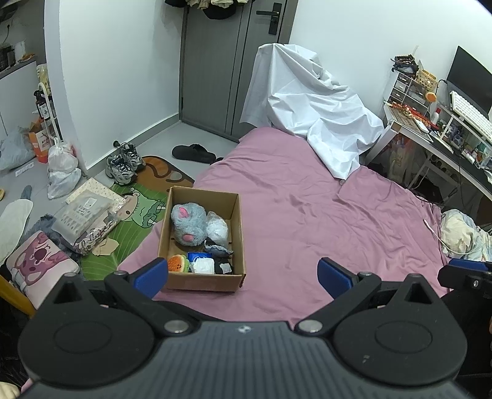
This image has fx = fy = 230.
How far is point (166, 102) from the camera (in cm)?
149.9
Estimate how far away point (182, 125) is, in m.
1.696
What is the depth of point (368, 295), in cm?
7.3
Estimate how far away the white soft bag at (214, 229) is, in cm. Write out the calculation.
Physical size ≈ 4.6 cm
Edge pixels: (206, 229), (228, 229)
Apparent size = 228 - 206 = 22 px
Depth = focal length * physical size / apparent size = 230 * 4.6 / 22 = 48.1 cm
